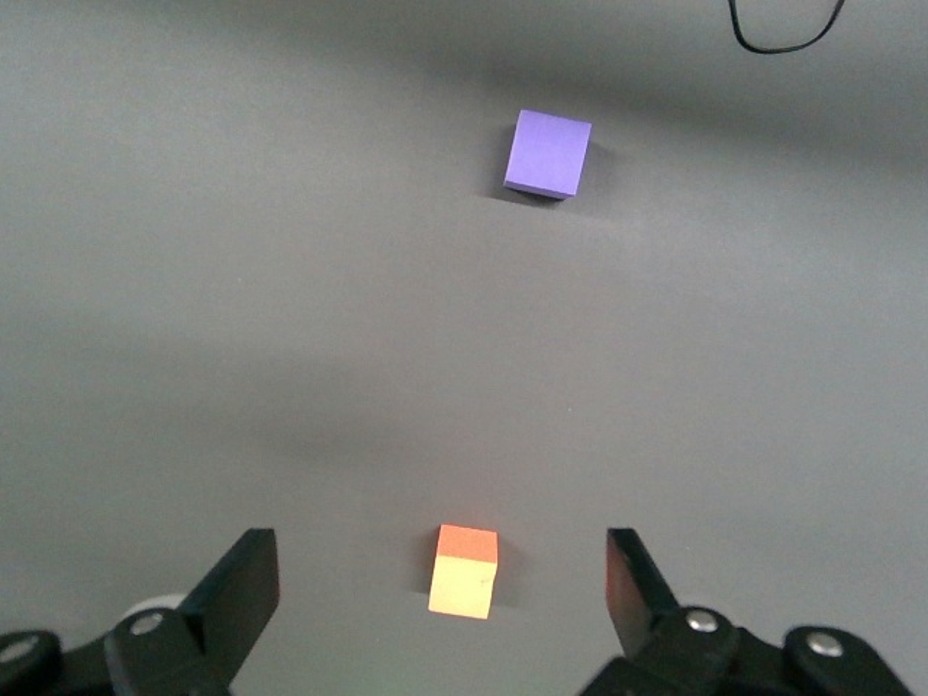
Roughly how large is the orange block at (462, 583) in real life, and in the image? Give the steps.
Real size ≈ 8.5 cm
Edge pixels: (458, 615), (470, 529)
Apparent size = √((470 − 458)² + (615 − 529)²) = 87 px
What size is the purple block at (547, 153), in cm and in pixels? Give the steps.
Real size ≈ 6.7 cm
Edge pixels: (539, 195), (556, 116)
Apparent size = √((556 − 539)² + (195 − 116)²) = 81 px
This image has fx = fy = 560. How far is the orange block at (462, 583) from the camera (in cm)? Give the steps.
Distance = focal length × real size / apparent size = 560 × 8.5 / 87 = 54.7 cm
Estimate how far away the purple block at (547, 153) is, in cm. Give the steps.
Distance = focal length × real size / apparent size = 560 × 6.7 / 81 = 46.3 cm
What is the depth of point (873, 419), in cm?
57.5
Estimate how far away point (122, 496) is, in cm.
60.7
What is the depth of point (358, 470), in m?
0.596
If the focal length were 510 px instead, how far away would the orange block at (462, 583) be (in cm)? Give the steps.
Distance = focal length × real size / apparent size = 510 × 8.5 / 87 = 49.8 cm
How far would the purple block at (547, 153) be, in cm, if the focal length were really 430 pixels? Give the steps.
Distance = focal length × real size / apparent size = 430 × 6.7 / 81 = 35.6 cm
